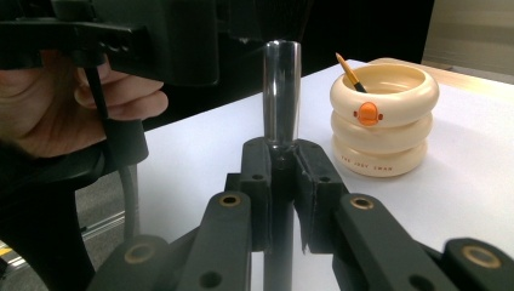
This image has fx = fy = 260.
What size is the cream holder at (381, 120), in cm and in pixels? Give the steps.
Real size ≈ 12.6 cm
Opposite edges: (384, 64), (384, 176)
Size in pixels = 176 - 64 = 112 px
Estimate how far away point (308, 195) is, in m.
0.075
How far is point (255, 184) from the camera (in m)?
0.073
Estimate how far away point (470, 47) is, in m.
1.306
